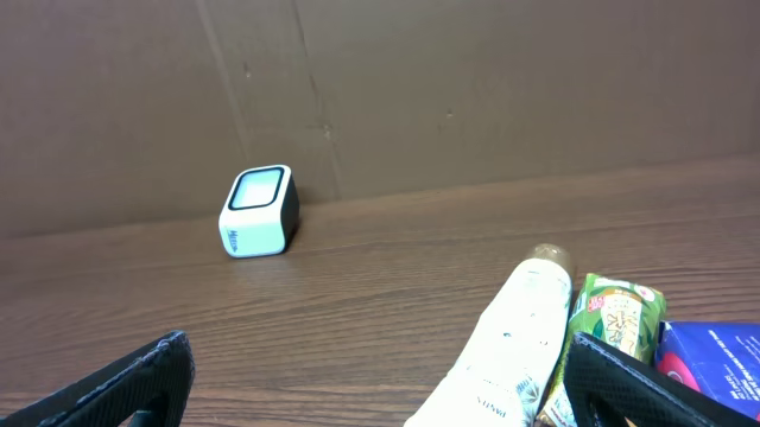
If this image had been mistakenly mirrored left-to-right, on which side of the scanner would the tube appear, right or left?
left
From the camera's view, would pushing the scanner on its left side make it slide toward the tube?
yes
If the items were listed from top to bottom as they appear in the image, would the scanner come before the tube?
yes
